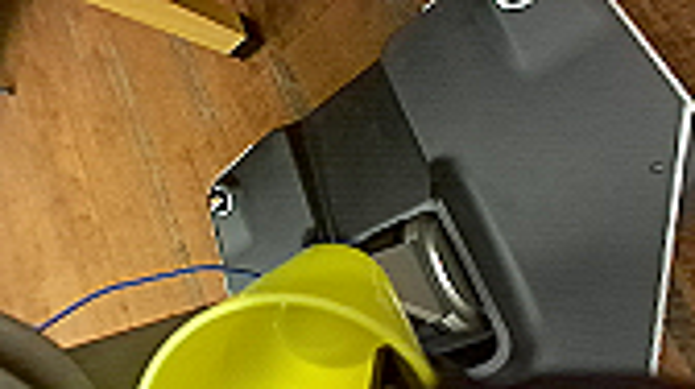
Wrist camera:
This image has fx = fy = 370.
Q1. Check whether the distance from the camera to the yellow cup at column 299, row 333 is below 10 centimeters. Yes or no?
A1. no

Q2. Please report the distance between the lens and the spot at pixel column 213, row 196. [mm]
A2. 668 millimeters

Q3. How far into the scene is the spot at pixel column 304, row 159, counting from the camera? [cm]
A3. 59.3 centimeters

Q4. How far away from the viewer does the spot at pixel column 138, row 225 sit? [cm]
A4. 131.5 centimeters

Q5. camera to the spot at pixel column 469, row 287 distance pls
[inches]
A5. 15.0 inches

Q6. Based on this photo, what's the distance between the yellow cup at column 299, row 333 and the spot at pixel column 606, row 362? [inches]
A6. 12.7 inches

